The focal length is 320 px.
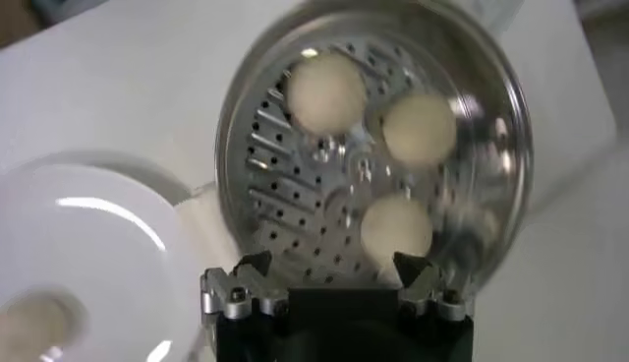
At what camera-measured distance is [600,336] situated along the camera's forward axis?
661mm

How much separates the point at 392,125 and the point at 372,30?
100mm

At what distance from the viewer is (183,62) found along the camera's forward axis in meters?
0.425

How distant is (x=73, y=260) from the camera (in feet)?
1.330

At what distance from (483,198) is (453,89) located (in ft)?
0.411

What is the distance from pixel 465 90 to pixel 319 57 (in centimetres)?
16.9

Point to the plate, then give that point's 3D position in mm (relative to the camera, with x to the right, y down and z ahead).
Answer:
(88, 236), at (-293, 69, 407)

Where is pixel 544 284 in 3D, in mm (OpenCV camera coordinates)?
(437, 197, 615)

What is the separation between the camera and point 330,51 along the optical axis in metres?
0.327

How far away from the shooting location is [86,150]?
403mm

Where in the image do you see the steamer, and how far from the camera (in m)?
[285,187], 0.325 m

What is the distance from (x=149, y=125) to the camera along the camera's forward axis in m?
0.419

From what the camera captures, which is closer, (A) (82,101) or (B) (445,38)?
(B) (445,38)

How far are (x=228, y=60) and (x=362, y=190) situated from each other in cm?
26.2

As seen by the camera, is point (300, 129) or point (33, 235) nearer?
point (300, 129)

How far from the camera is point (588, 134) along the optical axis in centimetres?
61.2

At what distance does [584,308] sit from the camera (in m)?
0.646

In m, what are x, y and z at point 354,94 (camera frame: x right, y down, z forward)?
(0.032, -0.078, 0.287)

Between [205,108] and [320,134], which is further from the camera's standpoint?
[205,108]
